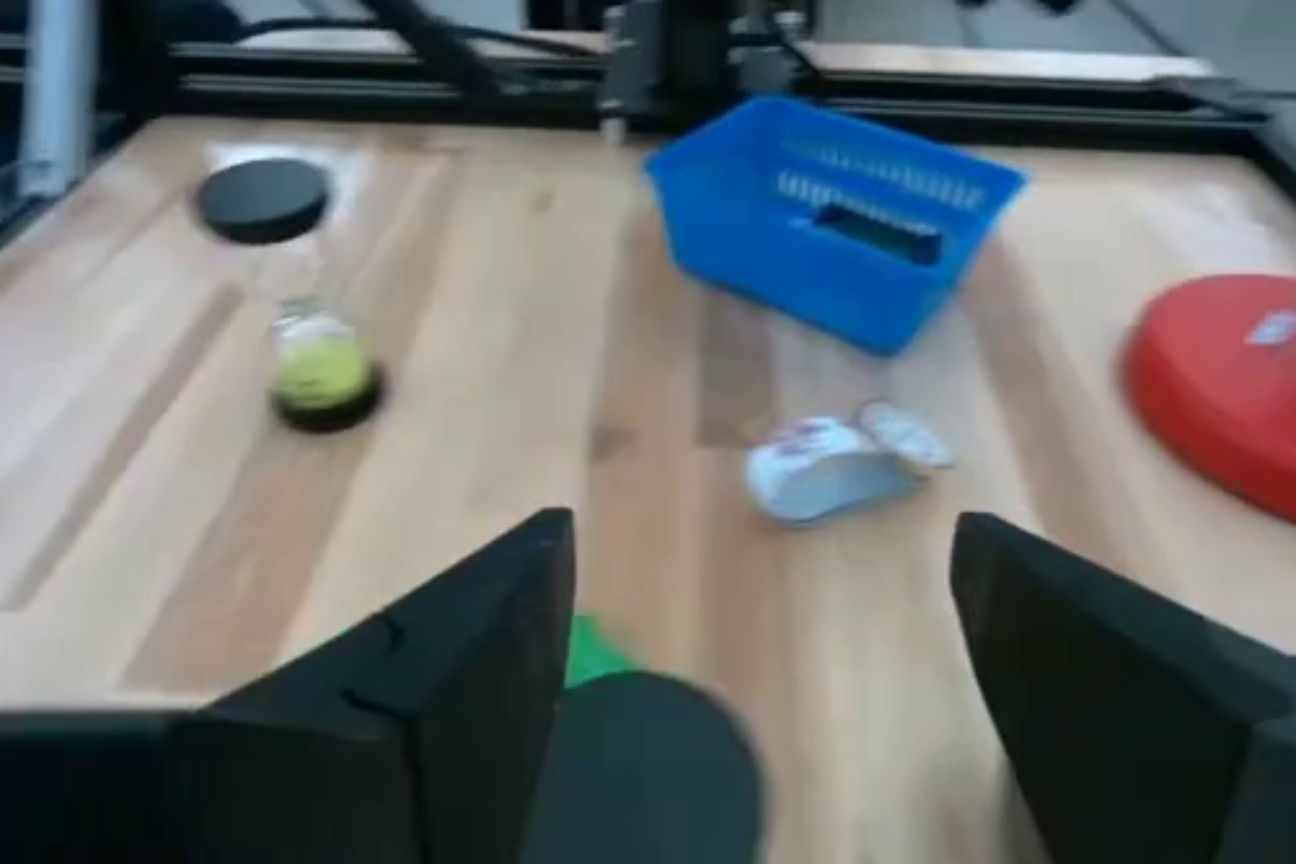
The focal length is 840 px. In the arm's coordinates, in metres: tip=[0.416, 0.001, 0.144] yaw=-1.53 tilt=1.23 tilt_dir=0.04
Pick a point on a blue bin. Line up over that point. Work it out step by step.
Blue bin: at (785, 164)
Where the gripper would land: (738, 760)
Offset right in the image ≈ 0.045 m
Offset up in the image ≈ 0.378 m
Image right, in the arm's axes = (cos(yaw), sin(yaw)) = (cos(-1.53), sin(-1.53)) = (0.041, -0.999)
Image up, in the arm's axes = (-sin(yaw), cos(yaw)) = (0.999, 0.041)
Move = offset right × image right + offset up × image up = 0.045 × (0.041, -0.999) + 0.378 × (0.999, 0.041) = (0.379, -0.029) m
Goal = tip + move = (0.416, 0.001) + (0.379, -0.029) = (0.795, -0.028) m
Distance to move = √(0.379² + (-0.029)²) = 0.380 m
Lined up already (within 0.02 m)? 0.380 ≥ 0.02, so no
